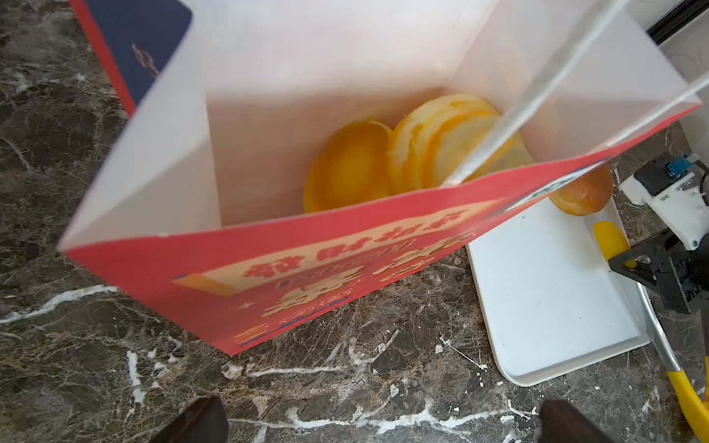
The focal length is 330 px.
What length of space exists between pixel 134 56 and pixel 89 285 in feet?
0.832

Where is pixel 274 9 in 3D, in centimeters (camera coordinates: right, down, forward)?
(-3.2, -8.1, 13.8)

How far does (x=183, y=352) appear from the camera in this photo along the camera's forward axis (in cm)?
29.0

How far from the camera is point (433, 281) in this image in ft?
1.199

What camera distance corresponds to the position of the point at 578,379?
374 mm

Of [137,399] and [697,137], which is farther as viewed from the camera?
[697,137]

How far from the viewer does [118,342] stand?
282mm

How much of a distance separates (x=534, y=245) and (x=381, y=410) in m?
0.272

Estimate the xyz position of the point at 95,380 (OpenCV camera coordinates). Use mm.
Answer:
(-199, 116, 271)

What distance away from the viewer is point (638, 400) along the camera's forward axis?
15.23 inches

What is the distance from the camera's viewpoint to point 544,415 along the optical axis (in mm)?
87

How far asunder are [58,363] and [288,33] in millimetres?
291

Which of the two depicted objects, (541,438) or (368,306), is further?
(368,306)

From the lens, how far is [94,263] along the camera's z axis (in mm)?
60

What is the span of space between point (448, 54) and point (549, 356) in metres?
0.346

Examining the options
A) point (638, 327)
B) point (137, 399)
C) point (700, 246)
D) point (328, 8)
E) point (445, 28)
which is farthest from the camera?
point (638, 327)

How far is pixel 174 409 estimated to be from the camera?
0.277m

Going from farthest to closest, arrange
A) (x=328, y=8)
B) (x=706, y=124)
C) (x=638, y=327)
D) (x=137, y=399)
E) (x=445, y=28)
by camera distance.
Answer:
(x=706, y=124), (x=638, y=327), (x=137, y=399), (x=445, y=28), (x=328, y=8)

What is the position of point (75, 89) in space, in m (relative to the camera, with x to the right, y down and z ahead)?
(-0.259, -0.116, 0.334)

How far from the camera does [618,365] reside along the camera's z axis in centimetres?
39.4

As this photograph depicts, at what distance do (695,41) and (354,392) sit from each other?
2.979 feet

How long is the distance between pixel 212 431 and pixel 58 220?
299 mm

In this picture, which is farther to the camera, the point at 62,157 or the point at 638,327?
the point at 638,327
